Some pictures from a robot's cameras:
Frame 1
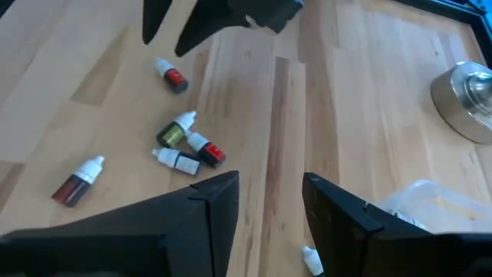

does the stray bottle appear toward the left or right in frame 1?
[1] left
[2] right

1

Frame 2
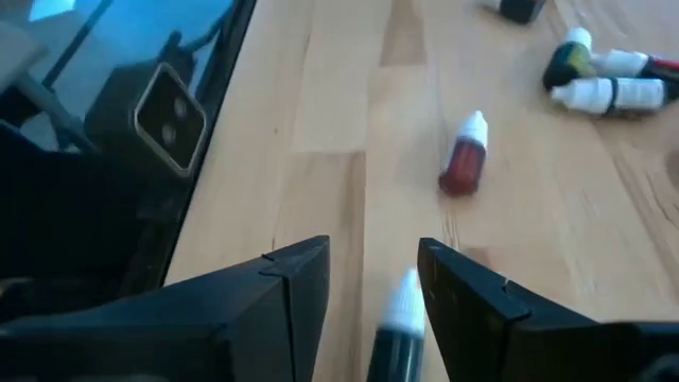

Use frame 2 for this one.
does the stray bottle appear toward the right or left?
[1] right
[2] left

1

